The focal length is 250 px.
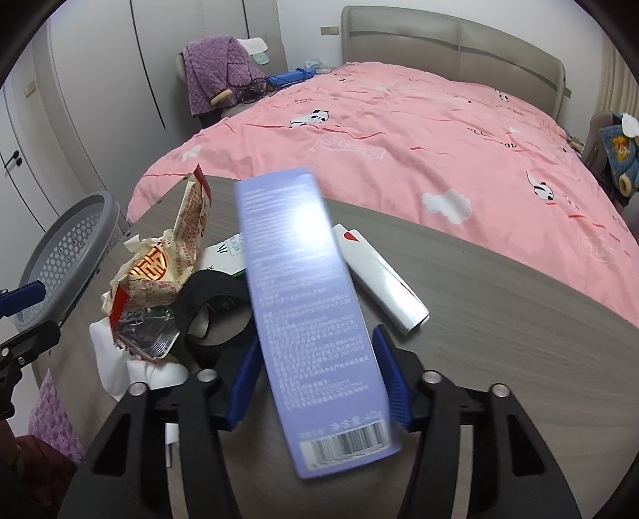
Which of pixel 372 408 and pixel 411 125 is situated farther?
pixel 411 125

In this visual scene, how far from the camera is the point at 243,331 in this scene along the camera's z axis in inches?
3.95

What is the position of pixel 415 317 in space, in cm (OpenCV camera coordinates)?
(5.4, 2.8, 12.8)

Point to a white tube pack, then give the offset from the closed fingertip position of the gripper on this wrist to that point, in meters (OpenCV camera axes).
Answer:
(379, 275), offset (0.035, -0.031, 0.017)

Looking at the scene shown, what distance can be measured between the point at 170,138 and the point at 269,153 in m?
1.25

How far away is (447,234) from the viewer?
18.1cm

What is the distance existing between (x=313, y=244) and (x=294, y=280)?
0.02 meters

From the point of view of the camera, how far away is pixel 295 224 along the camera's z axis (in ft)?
0.38

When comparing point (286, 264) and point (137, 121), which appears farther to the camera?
point (137, 121)

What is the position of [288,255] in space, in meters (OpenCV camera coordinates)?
(-0.014, -0.005, 0.109)

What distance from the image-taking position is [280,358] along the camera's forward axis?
0.298 ft

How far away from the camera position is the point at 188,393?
0.204ft

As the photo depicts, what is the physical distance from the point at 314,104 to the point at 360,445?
78.3cm

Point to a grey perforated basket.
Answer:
(67, 255)

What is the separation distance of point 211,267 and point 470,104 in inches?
44.93

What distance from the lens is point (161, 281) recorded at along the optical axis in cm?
10.9

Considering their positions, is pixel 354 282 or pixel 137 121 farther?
pixel 137 121

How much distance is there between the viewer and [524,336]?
123 mm

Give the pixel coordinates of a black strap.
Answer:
(211, 303)

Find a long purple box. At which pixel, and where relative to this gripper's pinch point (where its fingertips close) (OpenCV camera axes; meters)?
(303, 295), offset (-0.008, -0.025, -0.027)

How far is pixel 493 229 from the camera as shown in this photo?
262 mm
